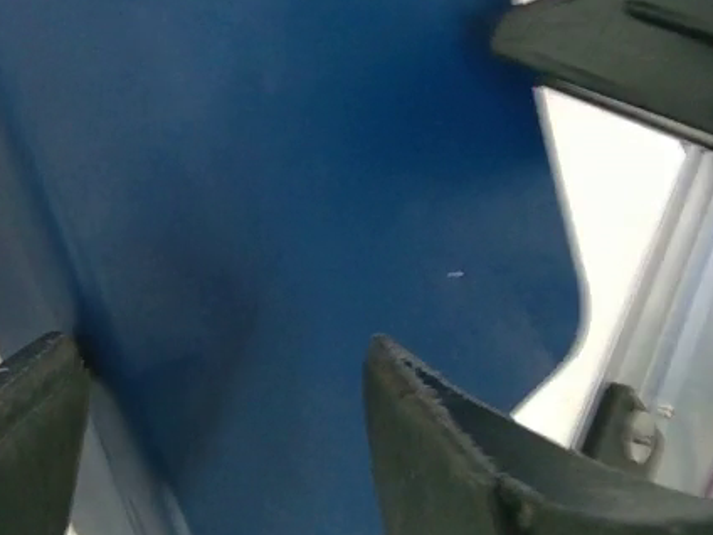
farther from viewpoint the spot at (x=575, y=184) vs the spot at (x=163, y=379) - The spot at (x=575, y=184).
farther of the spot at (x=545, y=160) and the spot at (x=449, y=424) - The spot at (x=545, y=160).
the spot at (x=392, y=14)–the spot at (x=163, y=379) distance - 11.2 cm.
